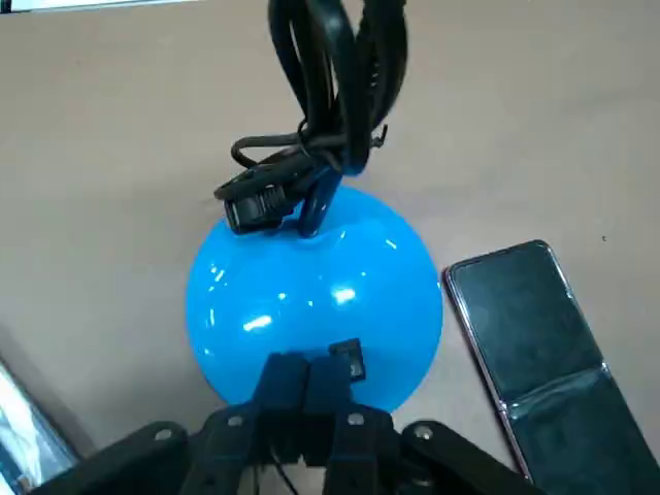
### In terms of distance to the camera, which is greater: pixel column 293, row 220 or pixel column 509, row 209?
pixel column 509, row 209

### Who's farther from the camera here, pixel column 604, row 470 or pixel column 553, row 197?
pixel column 553, row 197

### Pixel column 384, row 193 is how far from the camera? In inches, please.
about 10.0 inches

